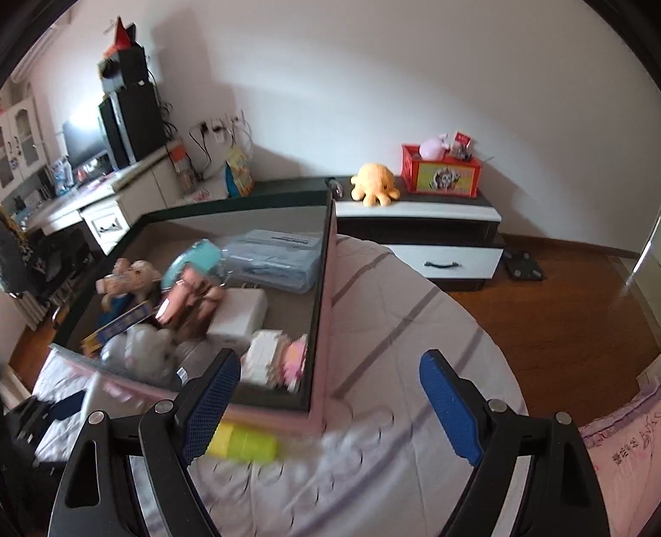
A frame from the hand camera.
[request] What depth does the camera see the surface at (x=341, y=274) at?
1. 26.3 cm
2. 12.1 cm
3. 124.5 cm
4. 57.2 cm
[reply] 1
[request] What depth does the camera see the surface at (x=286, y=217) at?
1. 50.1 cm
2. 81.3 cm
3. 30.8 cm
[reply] 3
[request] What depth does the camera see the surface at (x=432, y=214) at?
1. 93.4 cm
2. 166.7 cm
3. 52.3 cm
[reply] 1
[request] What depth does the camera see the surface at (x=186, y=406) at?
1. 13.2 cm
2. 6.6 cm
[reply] 2
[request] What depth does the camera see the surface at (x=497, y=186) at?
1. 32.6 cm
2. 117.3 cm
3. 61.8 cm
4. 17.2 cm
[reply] 2
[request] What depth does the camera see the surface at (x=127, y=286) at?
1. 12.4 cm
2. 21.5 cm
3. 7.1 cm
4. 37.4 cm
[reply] 2
